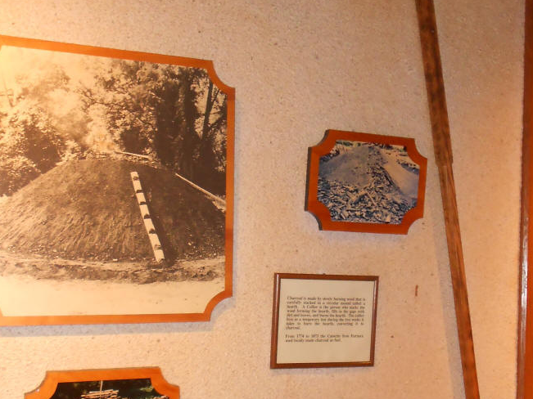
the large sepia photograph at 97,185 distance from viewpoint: 183 cm.
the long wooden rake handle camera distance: 216 cm.
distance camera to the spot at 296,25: 202 cm.
